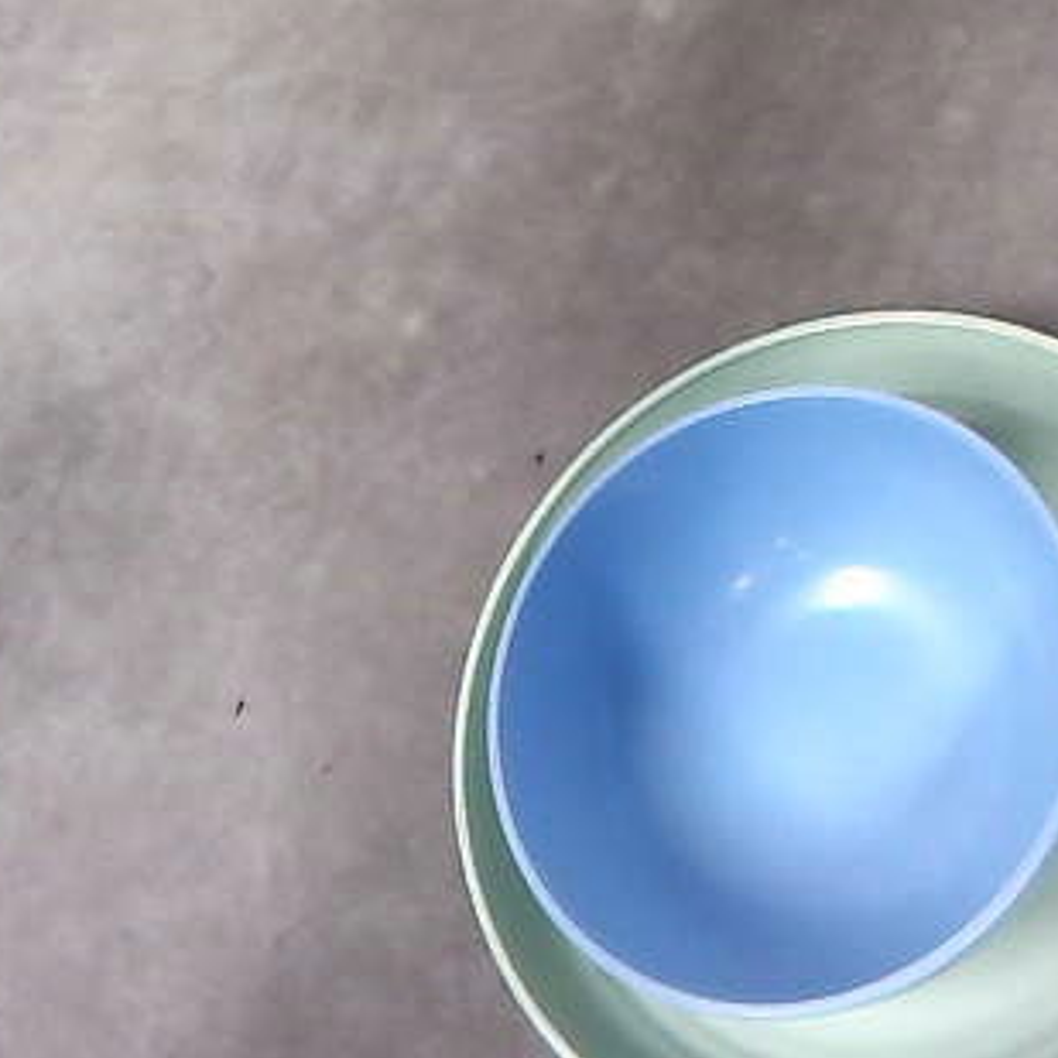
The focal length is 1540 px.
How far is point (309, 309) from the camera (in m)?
0.54
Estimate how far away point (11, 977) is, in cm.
47.0
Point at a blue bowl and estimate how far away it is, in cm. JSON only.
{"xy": [796, 683], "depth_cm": 38.2}
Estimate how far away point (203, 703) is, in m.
0.48
